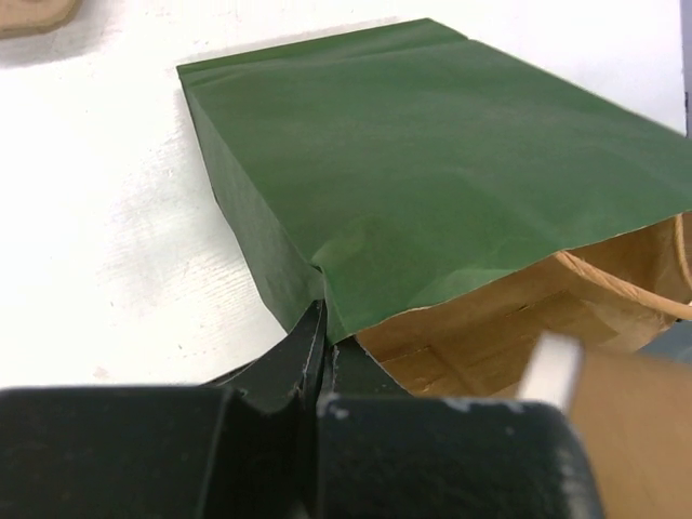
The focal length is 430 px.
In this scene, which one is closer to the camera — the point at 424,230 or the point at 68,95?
the point at 424,230

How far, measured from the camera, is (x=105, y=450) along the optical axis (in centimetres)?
3.0

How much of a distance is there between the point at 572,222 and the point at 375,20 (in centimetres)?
31.4

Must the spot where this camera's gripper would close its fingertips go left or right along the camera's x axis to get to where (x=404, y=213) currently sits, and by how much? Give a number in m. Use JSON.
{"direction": "right", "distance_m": 0.027}

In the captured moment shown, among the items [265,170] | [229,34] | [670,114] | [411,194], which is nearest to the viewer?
[411,194]

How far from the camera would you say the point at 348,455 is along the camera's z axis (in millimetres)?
30

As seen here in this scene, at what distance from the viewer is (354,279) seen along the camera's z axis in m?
0.12

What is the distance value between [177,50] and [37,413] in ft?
1.19

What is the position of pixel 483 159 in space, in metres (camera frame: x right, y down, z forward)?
(0.064, -0.048, 0.193)

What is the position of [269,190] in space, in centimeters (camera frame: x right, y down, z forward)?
(-3.0, -3.0, 17.5)

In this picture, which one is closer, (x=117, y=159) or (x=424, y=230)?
(x=424, y=230)

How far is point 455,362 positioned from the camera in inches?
10.02

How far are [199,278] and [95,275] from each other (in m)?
0.08

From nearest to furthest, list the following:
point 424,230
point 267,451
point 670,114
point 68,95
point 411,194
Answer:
point 267,451 → point 424,230 → point 411,194 → point 68,95 → point 670,114

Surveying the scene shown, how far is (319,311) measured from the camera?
5.13 inches

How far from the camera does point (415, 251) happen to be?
0.14 metres

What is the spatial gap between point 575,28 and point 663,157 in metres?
0.38

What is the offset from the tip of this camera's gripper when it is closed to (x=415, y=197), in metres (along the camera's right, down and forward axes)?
(0.033, -0.043, 0.017)

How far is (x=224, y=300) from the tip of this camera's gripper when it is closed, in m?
0.25

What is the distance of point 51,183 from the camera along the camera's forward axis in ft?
1.02

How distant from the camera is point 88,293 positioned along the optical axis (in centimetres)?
33.4

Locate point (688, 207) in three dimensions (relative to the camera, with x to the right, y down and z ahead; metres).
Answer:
(0.135, -0.022, 0.165)

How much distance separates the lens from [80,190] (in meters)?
0.32

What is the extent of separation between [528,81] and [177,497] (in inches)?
12.09

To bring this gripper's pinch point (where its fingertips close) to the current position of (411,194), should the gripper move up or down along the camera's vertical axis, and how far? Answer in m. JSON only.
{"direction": "up", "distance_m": 0.045}

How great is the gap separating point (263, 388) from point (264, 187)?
11.7 cm

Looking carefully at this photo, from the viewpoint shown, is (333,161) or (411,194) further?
(333,161)
